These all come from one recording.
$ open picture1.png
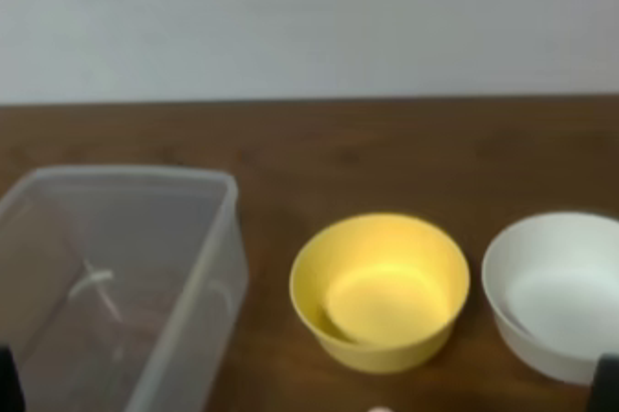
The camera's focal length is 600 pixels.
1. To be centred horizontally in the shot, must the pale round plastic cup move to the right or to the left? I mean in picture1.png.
left
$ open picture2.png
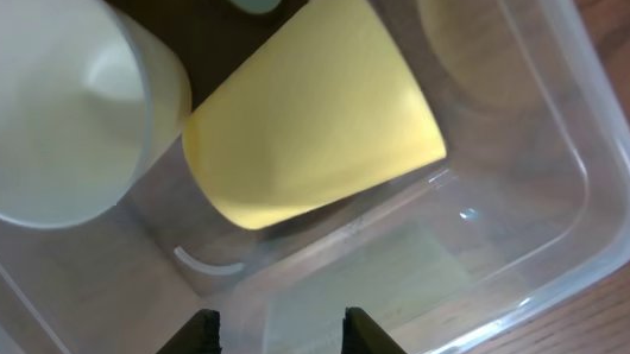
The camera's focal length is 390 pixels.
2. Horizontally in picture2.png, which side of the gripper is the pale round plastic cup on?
left
